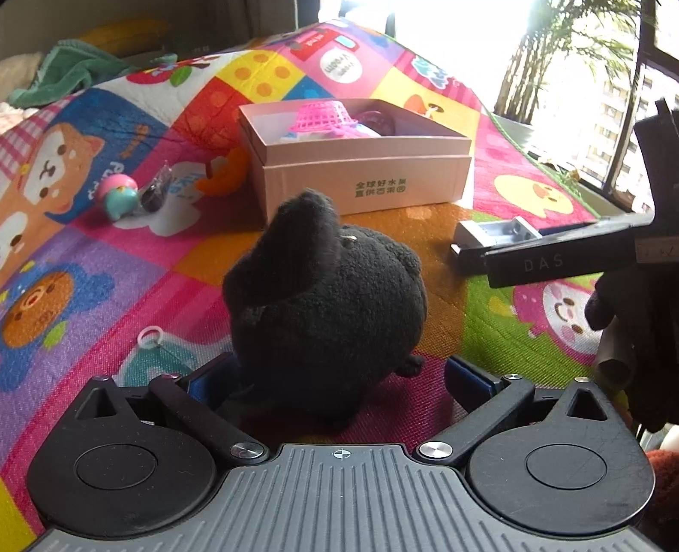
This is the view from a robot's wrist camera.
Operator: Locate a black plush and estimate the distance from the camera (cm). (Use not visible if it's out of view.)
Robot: (327, 305), 11 centimeters
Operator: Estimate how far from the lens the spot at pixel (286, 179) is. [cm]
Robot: ~23 centimeters
